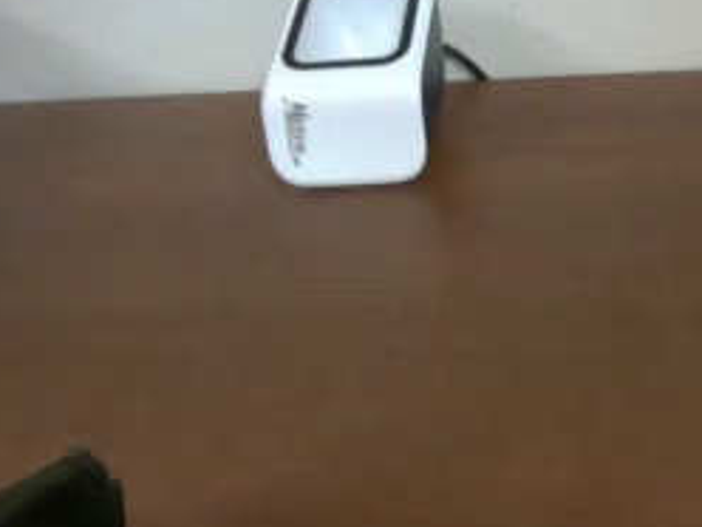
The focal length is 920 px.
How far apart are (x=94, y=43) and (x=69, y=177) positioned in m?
0.131

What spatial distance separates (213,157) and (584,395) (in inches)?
12.70

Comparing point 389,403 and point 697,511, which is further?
point 389,403

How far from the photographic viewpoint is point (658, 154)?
0.494m

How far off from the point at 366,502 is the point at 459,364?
0.074 metres

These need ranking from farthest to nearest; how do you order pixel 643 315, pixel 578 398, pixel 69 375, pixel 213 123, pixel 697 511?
pixel 213 123 > pixel 69 375 > pixel 643 315 > pixel 578 398 > pixel 697 511

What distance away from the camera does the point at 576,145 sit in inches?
20.56

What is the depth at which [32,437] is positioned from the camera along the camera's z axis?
40.8 cm

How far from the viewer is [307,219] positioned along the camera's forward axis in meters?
0.511

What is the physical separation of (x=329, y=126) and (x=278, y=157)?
38mm

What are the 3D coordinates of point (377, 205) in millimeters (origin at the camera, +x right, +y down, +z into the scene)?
(16, -32, 510)

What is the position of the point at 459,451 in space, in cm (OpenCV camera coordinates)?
(4.1, 6.9, 34.6)

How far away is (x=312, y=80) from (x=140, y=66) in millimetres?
233

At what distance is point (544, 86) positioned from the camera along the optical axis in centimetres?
59.9

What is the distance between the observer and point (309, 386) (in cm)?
39.5

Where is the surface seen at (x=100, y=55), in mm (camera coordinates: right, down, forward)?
(-174, -151, 700)

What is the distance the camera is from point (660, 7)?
1.822 feet

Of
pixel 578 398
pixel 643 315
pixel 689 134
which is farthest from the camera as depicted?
pixel 689 134

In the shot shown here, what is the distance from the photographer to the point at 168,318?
18.09 inches

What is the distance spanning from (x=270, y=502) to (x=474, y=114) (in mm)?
312

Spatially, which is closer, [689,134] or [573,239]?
[573,239]

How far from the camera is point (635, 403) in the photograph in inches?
13.47

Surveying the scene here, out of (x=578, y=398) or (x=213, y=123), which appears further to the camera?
(x=213, y=123)
